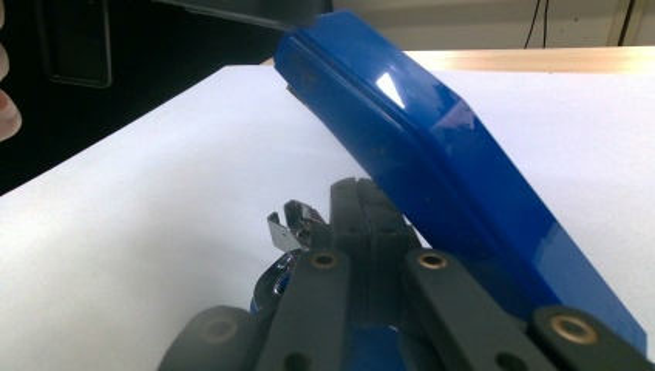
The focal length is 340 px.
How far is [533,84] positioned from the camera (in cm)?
23.5

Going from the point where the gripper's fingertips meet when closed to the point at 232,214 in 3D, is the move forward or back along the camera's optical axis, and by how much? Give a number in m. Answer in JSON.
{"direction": "forward", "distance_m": 0.095}

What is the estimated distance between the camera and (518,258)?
6.8 centimetres

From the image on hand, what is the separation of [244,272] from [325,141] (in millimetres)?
115

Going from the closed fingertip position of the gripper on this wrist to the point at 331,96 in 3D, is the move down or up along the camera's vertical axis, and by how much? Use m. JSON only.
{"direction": "up", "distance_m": 0.025}

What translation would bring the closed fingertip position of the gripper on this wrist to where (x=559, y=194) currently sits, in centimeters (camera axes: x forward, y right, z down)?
(4.3, 10.0, -0.2)

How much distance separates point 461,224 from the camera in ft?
0.231

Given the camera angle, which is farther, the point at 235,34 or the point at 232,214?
the point at 235,34

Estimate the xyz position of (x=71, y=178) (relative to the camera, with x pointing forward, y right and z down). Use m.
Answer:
(0.311, -0.238, -0.006)

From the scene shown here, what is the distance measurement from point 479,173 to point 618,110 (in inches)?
7.20

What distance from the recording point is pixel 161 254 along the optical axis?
0.194 metres

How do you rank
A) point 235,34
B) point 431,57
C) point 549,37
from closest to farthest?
point 431,57 < point 235,34 < point 549,37

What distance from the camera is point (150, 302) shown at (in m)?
0.168

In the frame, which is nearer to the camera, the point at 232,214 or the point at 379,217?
the point at 379,217

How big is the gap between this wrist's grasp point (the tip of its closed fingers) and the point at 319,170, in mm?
109

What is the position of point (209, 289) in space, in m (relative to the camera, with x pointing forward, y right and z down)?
(0.165, -0.058, 0.052)

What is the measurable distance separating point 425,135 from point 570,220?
0.116 metres

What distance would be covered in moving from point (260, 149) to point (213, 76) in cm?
24.8

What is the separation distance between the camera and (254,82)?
391 millimetres

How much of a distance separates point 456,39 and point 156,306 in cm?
135.3

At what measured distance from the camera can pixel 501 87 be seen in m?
0.242

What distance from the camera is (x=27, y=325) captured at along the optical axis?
0.582 ft

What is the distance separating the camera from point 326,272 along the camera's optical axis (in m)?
0.063

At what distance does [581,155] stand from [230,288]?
0.189 m

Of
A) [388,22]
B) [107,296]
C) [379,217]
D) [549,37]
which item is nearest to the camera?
[379,217]

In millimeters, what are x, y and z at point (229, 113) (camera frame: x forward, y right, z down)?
(334, -97, -71)
